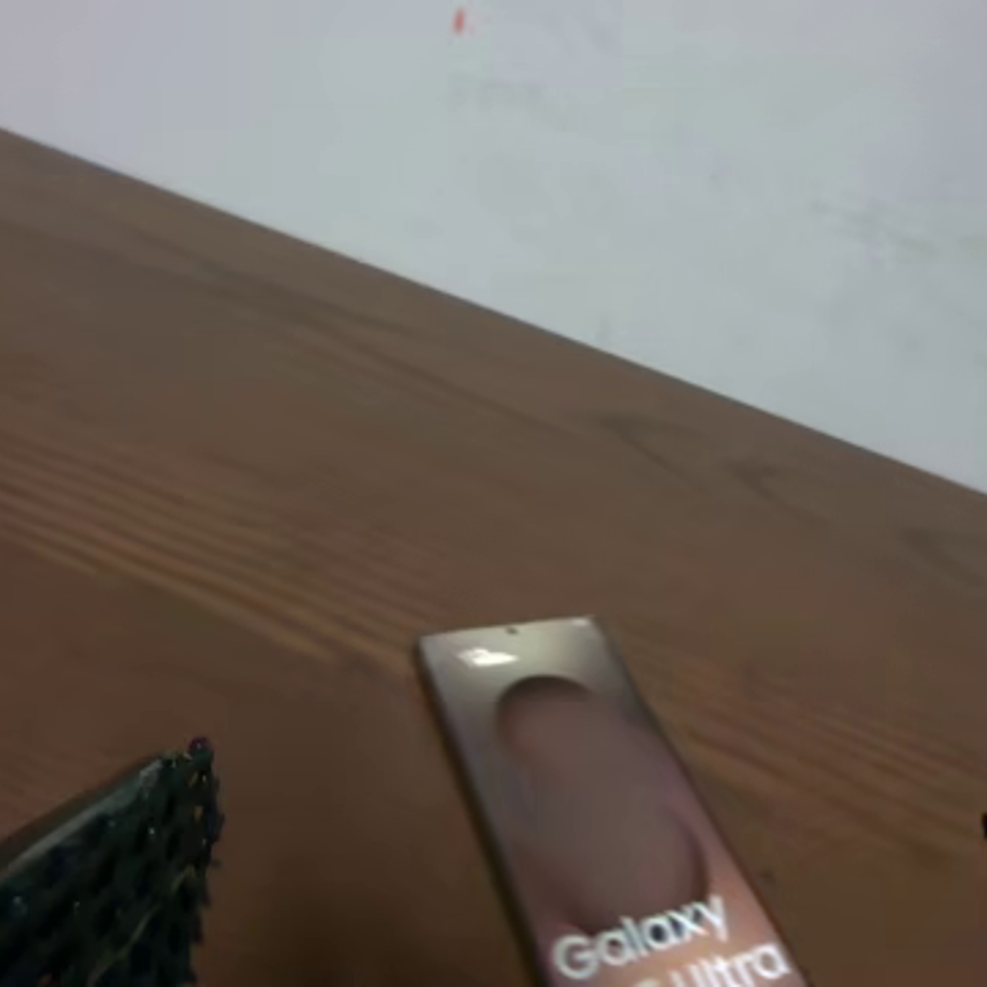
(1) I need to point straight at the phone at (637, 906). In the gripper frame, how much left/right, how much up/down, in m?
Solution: It's 0.003 m right and 0.155 m down in the gripper's frame.
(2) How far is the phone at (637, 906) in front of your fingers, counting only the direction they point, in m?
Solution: It's 0.114 m.
